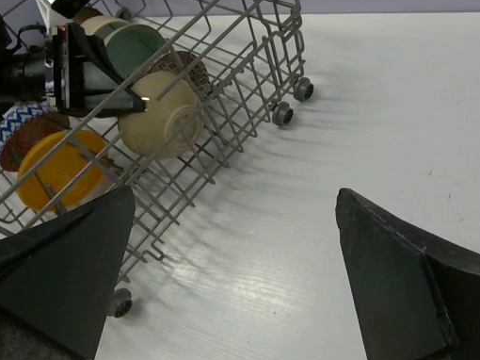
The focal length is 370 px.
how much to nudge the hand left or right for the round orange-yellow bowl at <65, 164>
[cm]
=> Left 23 cm
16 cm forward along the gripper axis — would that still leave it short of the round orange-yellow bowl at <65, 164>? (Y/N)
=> Y
